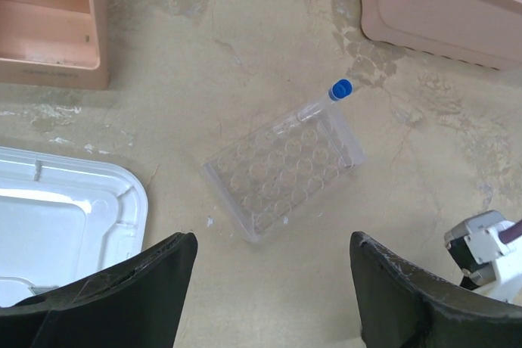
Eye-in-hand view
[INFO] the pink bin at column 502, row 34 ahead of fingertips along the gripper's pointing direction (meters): 0.248
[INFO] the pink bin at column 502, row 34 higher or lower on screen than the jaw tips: higher
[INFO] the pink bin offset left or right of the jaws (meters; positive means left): -0.224
